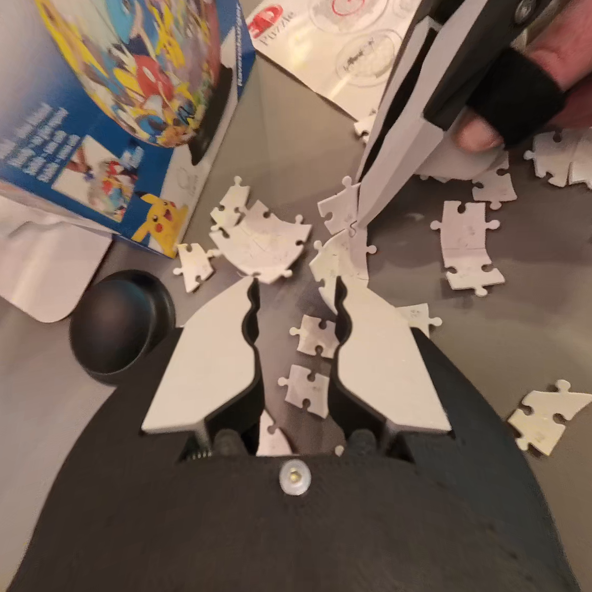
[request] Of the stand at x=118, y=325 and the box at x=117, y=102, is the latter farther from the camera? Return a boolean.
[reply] false
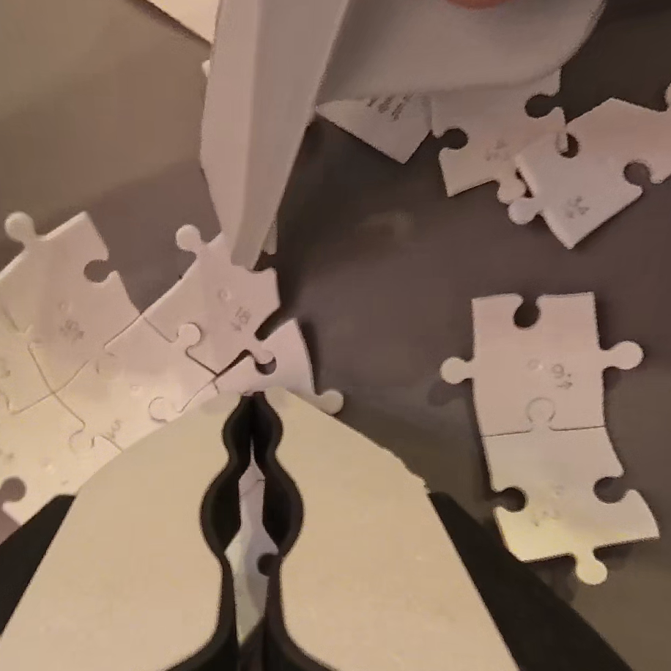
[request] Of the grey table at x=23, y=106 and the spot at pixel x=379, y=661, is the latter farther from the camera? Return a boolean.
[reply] false
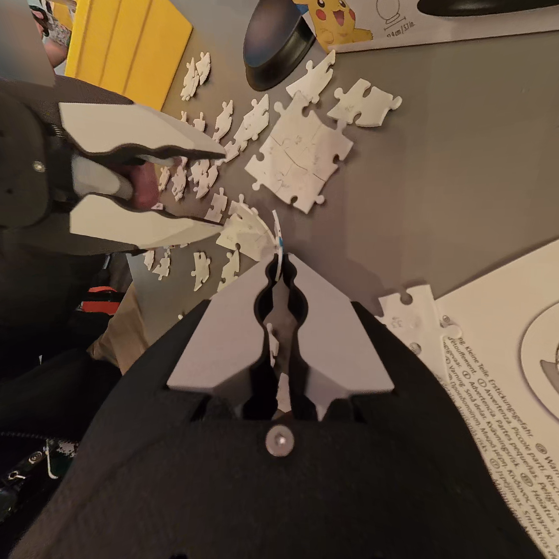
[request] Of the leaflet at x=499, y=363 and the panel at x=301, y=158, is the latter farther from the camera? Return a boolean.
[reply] true
